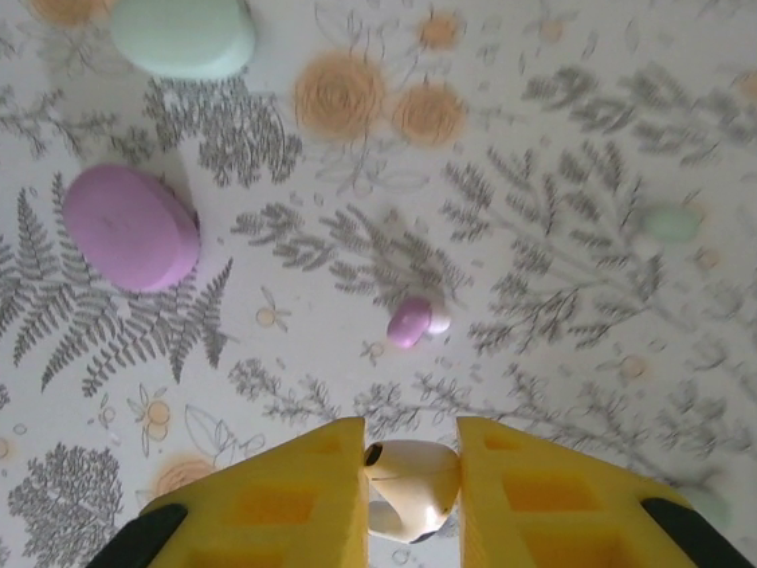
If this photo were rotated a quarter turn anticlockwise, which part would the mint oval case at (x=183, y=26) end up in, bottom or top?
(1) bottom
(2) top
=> (1)
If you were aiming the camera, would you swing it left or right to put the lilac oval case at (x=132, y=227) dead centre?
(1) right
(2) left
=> (2)
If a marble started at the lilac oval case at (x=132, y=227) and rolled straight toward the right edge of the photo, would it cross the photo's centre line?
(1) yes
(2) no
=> (1)
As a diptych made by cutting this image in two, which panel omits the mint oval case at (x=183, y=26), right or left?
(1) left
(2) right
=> (2)
